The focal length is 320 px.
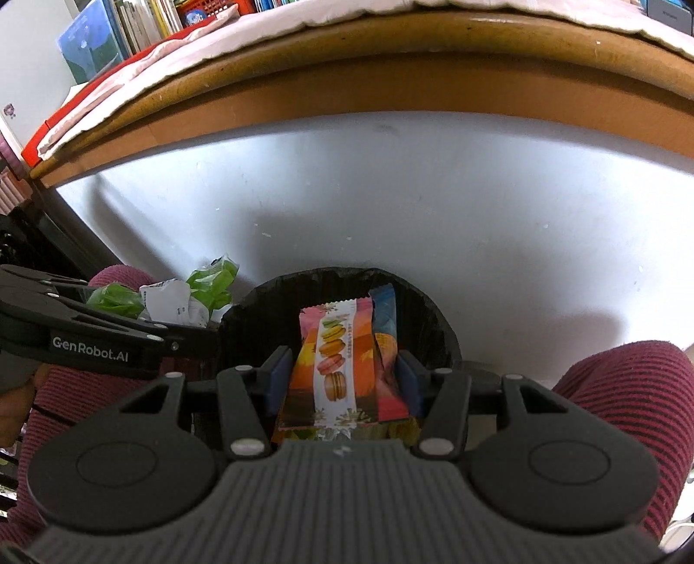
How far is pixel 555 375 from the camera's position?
1.404 ft

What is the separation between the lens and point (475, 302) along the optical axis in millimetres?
358

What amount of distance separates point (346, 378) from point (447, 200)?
0.626ft

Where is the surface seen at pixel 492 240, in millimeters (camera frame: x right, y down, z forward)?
(137, -34, 276)

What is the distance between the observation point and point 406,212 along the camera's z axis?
0.946ft

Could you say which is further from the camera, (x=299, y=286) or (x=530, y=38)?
(x=299, y=286)

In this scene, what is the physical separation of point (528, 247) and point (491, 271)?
52mm

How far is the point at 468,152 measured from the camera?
21.5 cm

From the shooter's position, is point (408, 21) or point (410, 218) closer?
point (408, 21)

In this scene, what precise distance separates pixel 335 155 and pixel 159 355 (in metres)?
0.208

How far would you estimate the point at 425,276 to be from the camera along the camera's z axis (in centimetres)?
35.4

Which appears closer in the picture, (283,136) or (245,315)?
(283,136)

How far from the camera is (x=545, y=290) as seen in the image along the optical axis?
0.982 feet

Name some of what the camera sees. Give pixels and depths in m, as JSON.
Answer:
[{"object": "macaron packet", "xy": [336, 369], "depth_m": 0.132}]

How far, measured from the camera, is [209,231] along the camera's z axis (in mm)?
440

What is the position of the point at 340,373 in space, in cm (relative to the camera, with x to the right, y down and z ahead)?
(-0.2, 4.0, 13.1)

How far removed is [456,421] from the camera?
0.065 metres

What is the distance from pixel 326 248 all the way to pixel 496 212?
0.644 ft
